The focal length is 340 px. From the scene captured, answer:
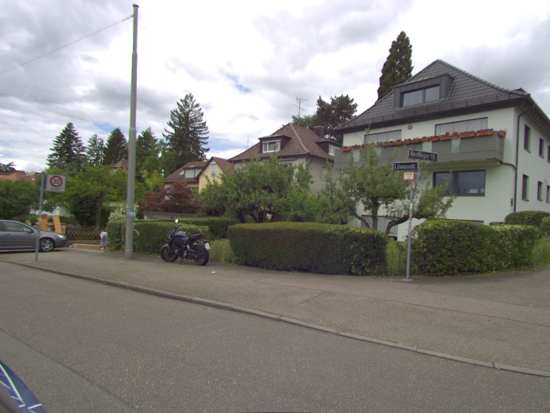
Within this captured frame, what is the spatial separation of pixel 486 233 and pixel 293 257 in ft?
15.4

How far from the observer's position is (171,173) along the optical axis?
75.1 metres

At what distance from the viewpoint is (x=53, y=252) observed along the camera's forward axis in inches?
625

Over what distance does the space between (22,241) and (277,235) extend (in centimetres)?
1266

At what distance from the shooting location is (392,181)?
41.6 ft

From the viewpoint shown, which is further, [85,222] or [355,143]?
[85,222]

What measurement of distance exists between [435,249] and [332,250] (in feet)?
7.95

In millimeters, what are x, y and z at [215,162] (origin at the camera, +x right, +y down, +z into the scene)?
(-8111, -5832, 47021)

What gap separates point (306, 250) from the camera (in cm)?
877

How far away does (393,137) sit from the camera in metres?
22.4

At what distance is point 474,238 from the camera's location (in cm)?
802

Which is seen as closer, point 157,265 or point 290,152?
point 157,265

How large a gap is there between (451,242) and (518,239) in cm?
210

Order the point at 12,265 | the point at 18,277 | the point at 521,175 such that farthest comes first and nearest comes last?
the point at 521,175, the point at 12,265, the point at 18,277

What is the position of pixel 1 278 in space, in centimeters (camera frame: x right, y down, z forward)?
(-688, 176, 871)

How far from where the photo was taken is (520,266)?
8839 millimetres

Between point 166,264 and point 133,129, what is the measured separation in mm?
5122

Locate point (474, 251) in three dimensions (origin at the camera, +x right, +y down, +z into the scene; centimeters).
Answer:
(475, 103, 810)

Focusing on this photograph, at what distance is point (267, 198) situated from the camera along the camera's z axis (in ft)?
45.6

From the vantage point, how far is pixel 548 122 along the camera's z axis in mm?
20710

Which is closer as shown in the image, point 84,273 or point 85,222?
point 84,273

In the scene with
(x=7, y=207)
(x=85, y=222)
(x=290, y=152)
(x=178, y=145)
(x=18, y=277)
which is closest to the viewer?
(x=18, y=277)

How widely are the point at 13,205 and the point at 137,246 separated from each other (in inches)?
523
